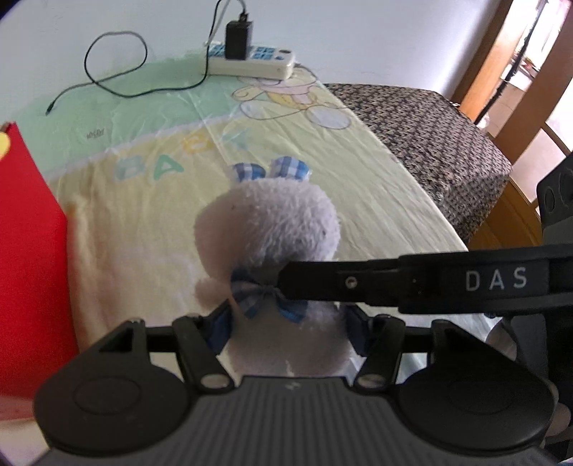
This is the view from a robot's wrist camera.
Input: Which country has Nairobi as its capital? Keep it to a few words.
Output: Kenya
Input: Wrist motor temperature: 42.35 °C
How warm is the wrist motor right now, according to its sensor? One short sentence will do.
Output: The wrist motor is at 42.35 °C.
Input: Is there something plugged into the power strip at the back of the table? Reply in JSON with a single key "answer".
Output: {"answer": "yes"}
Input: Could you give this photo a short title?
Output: Gripper reaching for a fluffy toy
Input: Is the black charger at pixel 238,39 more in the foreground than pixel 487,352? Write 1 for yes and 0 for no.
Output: 0
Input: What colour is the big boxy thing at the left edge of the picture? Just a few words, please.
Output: Red
